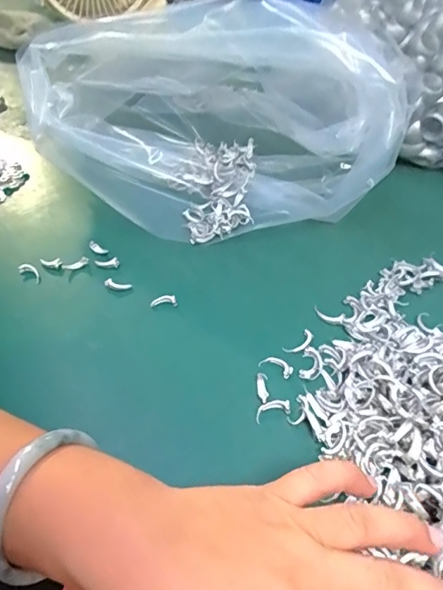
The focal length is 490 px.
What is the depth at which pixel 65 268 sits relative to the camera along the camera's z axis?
1.285 ft

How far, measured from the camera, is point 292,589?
0.189 meters

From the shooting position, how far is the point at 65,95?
428mm

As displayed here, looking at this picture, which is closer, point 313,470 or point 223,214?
point 313,470

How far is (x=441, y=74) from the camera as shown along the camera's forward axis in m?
0.417

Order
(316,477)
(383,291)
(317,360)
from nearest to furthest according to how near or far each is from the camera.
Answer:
(316,477) < (317,360) < (383,291)

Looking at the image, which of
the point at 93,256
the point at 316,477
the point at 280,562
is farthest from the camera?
the point at 93,256

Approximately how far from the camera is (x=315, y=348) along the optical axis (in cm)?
33.1

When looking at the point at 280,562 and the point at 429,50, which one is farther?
the point at 429,50

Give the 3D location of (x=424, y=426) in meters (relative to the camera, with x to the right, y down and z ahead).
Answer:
(0.107, 0.069, 0.257)

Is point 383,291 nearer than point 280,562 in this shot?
No

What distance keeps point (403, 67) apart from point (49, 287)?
0.366 metres

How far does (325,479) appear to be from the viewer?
230 mm

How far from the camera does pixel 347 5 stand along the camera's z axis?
18.48 inches

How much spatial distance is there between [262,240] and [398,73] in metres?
0.205

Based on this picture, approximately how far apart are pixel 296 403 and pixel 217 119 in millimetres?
349

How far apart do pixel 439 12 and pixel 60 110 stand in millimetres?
358

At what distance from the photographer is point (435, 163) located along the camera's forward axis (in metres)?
0.456

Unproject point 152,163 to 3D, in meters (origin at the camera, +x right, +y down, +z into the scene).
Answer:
(-0.065, -0.125, 0.459)

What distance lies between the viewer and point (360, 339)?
0.332m

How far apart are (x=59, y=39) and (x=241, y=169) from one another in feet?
0.610

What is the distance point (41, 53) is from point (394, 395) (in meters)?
0.402

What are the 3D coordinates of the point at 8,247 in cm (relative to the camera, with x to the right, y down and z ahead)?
(-17.9, -4.0, 40.8)
